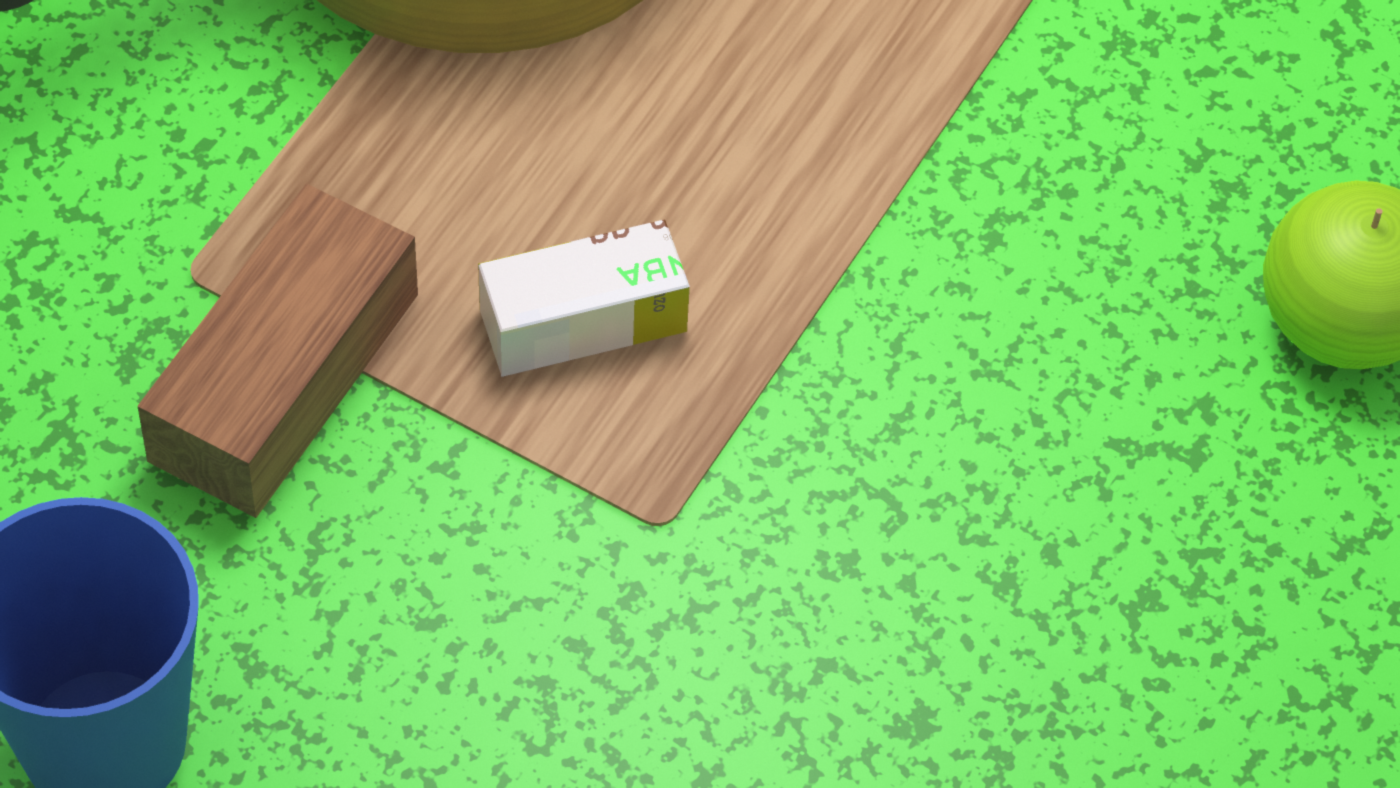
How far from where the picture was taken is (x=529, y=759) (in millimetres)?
1395

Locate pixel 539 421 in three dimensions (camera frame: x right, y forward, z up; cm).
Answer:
(-6.2, 146.8, -1.1)

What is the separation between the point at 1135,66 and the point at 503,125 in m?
0.261

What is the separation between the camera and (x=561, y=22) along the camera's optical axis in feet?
5.094

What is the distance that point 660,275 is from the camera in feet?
4.807

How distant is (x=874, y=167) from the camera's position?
60.47 inches

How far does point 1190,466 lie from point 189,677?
1.307ft

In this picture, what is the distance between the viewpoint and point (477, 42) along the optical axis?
5.096 ft

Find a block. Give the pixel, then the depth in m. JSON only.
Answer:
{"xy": [279, 350], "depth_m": 1.433}

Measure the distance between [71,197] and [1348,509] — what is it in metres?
0.516

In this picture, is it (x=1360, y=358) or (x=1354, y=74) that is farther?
(x=1354, y=74)

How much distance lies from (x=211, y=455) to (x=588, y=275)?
0.529ft

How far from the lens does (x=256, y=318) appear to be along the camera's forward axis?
1.441 meters

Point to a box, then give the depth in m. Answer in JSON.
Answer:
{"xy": [583, 297], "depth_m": 1.459}

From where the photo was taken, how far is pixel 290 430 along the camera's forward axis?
143.3 cm

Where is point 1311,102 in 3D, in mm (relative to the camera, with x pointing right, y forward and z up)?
(250, 1563, 119)

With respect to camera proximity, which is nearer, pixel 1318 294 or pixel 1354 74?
pixel 1318 294

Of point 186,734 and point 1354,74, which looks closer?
point 186,734

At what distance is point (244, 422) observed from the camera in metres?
1.416
